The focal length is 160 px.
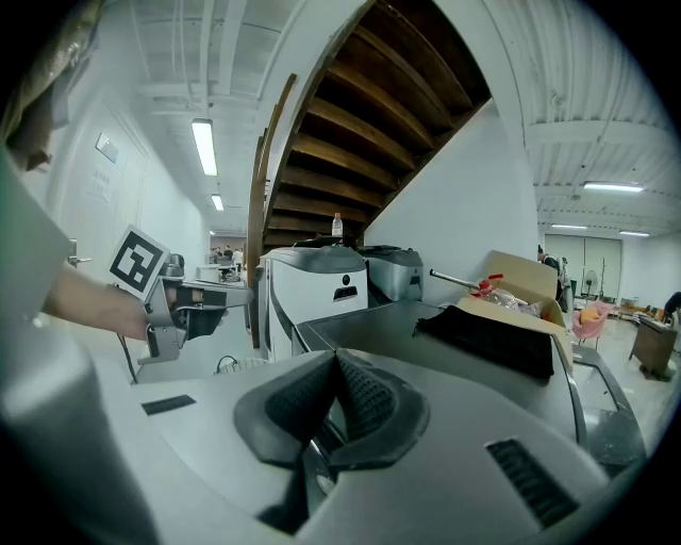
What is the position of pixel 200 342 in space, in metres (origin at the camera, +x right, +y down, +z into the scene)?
(-1.764, 0.905, 1.555)

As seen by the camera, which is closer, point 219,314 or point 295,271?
point 219,314

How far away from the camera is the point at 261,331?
1.02 metres

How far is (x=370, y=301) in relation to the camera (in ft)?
3.84

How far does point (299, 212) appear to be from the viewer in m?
1.50

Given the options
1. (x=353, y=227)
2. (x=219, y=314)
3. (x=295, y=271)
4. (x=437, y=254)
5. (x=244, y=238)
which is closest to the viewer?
(x=219, y=314)

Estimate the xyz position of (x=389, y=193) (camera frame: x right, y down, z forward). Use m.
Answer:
(0.551, -0.859, 1.642)

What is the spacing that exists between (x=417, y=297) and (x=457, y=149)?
1382mm

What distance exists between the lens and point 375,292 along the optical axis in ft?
4.16

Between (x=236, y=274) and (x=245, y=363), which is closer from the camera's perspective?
(x=245, y=363)

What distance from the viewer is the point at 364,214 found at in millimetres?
1902

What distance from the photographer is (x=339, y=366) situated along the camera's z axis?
0.10m

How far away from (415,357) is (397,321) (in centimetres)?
18.1

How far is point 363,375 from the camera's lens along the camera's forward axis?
0.08 metres

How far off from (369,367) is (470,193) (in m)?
1.62

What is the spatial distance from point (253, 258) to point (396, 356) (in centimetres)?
163.3

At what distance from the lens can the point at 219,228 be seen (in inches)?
143.48
